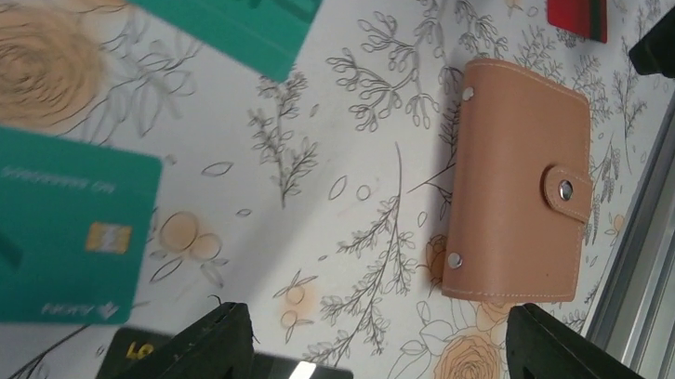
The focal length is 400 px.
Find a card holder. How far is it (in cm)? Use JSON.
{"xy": [523, 186], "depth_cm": 17.8}
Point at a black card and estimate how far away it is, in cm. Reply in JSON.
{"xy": [135, 343], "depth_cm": 12.5}
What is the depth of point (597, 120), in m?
0.238
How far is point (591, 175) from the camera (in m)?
0.233
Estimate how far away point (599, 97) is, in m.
0.240
